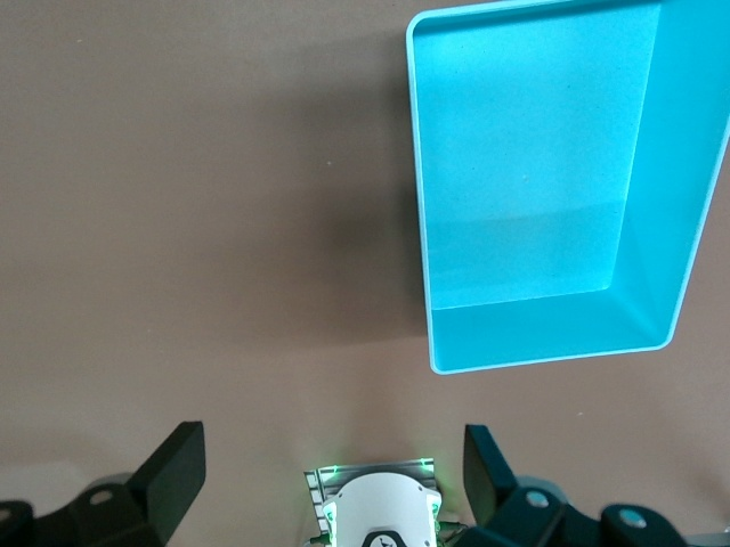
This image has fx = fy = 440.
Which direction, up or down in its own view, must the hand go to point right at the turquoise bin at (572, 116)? Up.
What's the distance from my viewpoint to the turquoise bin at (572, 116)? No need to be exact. 17 inches.
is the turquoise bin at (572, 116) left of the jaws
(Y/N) N.
